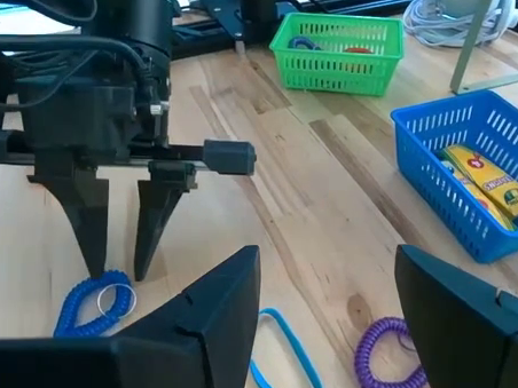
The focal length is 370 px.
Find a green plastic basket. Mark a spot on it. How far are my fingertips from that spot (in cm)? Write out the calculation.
Where the fingertips would meet: pixel (336, 257), depth ≈ 10.9 cm
Green plastic basket: pixel (329, 69), depth ≈ 43.6 cm
Forward = object depth - fingertip depth = 43.6 - 10.9 = 32.7 cm
Right of the fingertips ≈ 2.4 cm
Down from the fingertips ≈ -16.5 cm
Distance = √(forward² + right² + down²) = √(32.7² + 2.4² + (-16.5)²) = 36.7 cm
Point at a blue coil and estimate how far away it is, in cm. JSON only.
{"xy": [102, 324], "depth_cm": 24.9}
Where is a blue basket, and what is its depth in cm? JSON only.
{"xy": [471, 119], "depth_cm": 36.6}
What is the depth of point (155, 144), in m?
0.251
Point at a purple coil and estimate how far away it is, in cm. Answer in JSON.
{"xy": [385, 322], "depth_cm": 24.6}
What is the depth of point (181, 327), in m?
0.060
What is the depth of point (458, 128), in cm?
36.7
